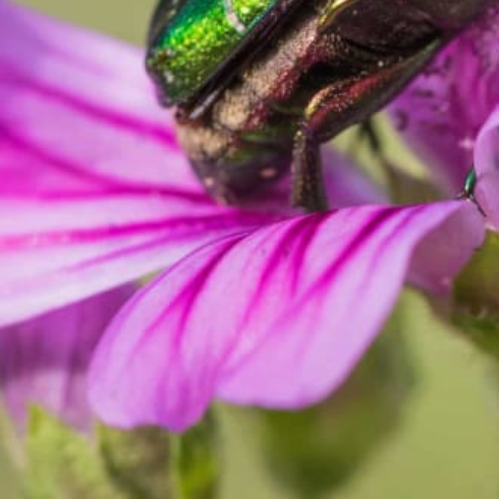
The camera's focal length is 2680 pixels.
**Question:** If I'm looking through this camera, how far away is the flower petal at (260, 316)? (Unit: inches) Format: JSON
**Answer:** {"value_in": 2.7}

